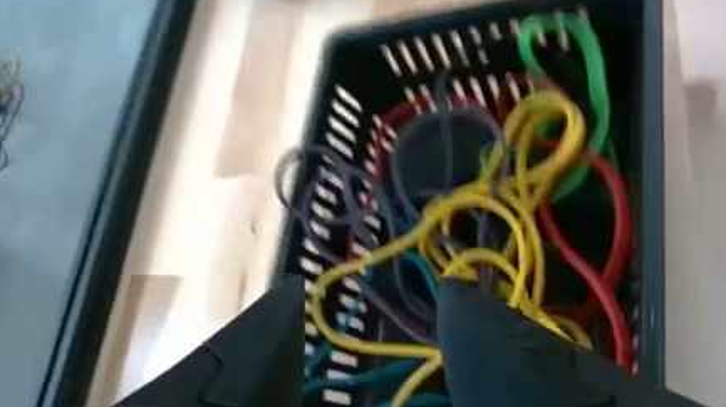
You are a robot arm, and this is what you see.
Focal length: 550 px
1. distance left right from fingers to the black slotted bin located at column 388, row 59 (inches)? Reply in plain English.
The lateral move that lines the hand up with the black slotted bin located at column 388, row 59 is 0.6 in right.
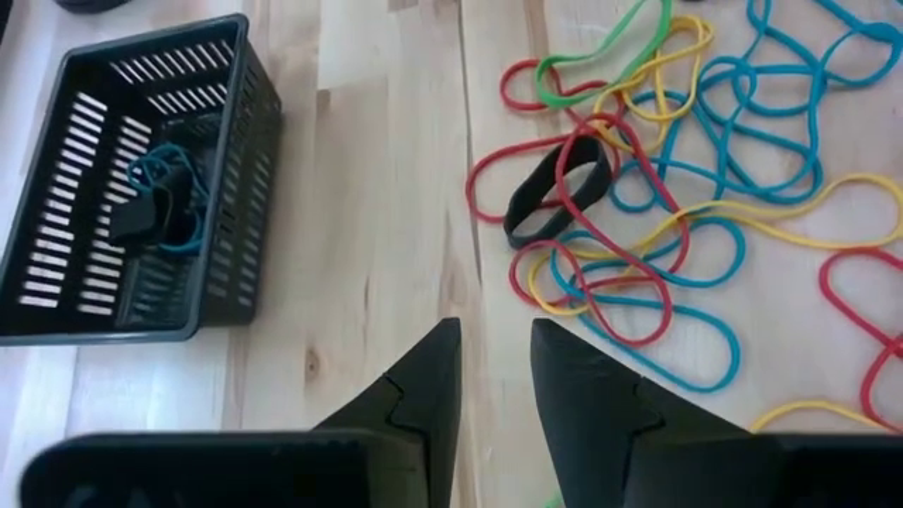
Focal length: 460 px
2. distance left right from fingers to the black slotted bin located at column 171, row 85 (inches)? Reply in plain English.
The lateral move that lines the hand up with the black slotted bin located at column 171, row 85 is 6.6 in left.
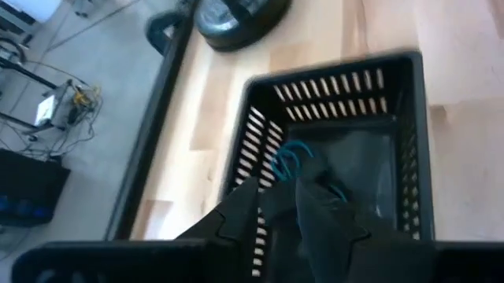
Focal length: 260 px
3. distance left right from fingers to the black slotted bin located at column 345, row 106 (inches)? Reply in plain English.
The lateral move that lines the hand up with the black slotted bin located at column 345, row 106 is 2.2 in right.
